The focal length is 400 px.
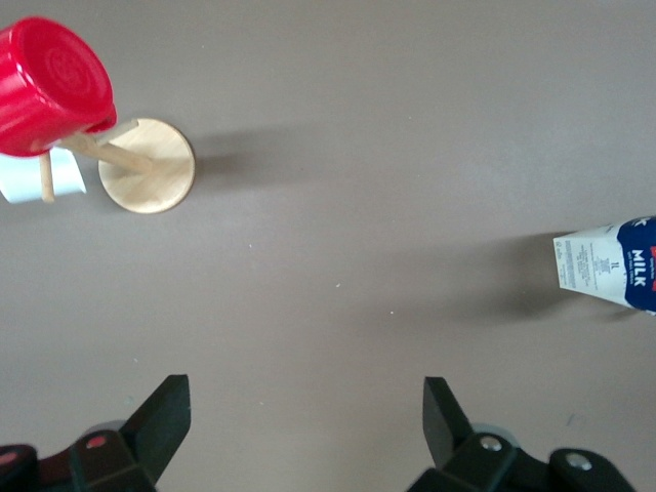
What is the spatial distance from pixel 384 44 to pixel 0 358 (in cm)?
68.2

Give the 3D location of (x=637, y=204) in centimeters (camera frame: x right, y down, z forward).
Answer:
(42.5, -6.4, 54.7)

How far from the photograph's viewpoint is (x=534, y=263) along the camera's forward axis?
55.0 cm

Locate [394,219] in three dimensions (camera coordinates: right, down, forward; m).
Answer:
(0.086, -0.042, 0.543)

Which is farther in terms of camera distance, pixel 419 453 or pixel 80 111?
pixel 419 453

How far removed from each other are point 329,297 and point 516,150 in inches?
12.82

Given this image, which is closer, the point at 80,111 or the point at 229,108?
the point at 80,111

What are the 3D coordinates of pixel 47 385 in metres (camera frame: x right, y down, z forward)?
(-0.398, 0.190, 0.552)

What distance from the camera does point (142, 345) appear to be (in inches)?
21.67

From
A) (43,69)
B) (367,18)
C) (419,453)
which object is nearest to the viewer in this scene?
(43,69)

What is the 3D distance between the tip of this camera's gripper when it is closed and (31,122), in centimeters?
25.6

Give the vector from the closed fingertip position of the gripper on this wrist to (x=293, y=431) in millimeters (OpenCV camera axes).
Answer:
(-43, 194, 397)

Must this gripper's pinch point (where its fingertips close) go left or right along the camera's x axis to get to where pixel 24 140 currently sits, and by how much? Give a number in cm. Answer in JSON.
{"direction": "left", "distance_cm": 20.1}

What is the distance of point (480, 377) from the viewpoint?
0.56 meters

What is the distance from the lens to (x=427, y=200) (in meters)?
0.54

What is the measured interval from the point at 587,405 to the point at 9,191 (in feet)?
2.49

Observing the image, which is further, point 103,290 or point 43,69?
point 103,290

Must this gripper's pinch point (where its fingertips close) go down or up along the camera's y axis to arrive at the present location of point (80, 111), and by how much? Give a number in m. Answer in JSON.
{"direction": "up", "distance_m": 0.156}

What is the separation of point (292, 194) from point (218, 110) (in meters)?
0.15

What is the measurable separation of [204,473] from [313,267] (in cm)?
33.6

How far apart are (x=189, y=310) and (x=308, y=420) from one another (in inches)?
8.98

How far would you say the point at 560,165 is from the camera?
542 millimetres

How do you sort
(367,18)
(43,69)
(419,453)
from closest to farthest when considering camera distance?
(43,69), (367,18), (419,453)

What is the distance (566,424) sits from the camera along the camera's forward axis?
0.56 metres

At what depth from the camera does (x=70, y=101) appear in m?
0.26

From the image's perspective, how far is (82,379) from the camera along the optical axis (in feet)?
1.81

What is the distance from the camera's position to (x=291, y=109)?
0.53 m
